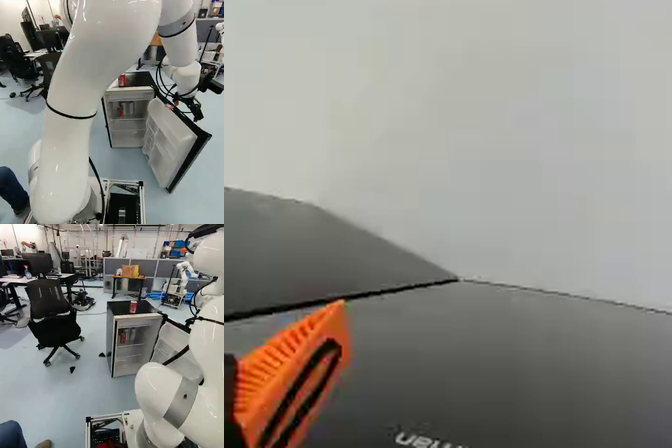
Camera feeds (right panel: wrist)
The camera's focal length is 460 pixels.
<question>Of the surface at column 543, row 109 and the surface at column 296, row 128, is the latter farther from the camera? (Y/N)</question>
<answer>Y.</answer>
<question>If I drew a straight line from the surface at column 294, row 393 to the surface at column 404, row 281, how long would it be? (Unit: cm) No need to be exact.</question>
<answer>Roughly 56 cm.</answer>
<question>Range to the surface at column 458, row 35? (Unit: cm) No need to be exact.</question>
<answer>The camera is 104 cm from the surface at column 458, row 35.</answer>
